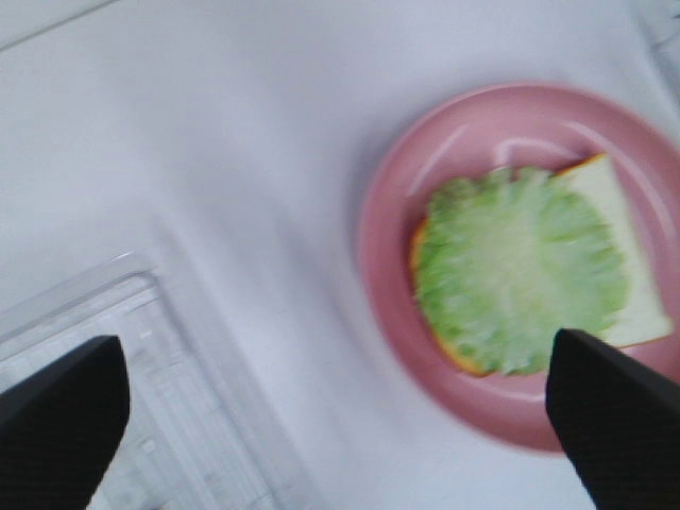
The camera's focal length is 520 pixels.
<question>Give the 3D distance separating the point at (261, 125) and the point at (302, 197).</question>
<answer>1.9 inches</answer>
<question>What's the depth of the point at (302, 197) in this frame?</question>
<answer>12.3 inches</answer>
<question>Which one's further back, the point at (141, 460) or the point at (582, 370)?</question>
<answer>The point at (141, 460)</answer>
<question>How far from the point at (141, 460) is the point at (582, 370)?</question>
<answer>11.0 inches</answer>
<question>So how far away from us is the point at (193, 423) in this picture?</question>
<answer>12.1 inches</answer>
